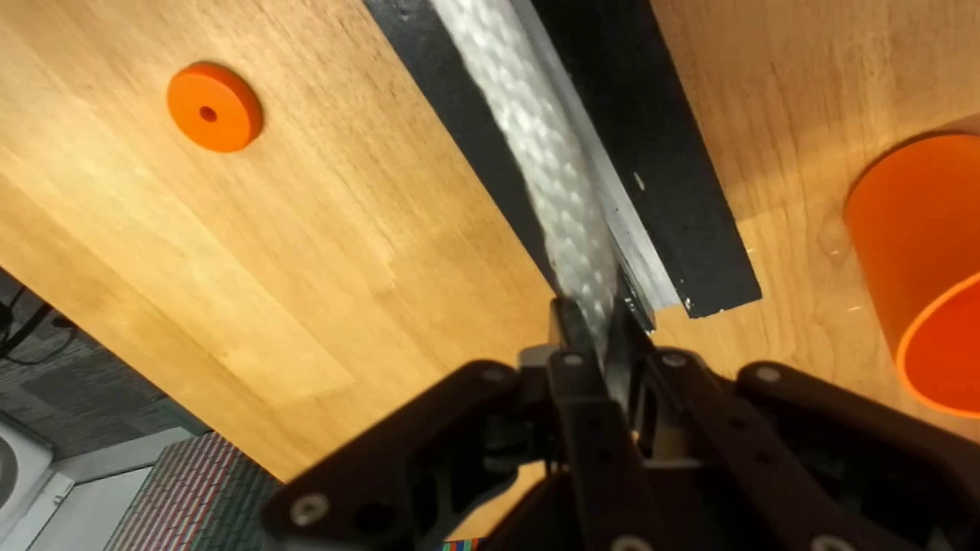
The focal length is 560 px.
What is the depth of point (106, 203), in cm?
29.2
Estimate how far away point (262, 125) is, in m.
0.251
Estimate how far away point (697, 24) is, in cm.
20.3
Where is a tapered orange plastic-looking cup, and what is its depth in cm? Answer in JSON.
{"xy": [913, 203], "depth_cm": 19.7}
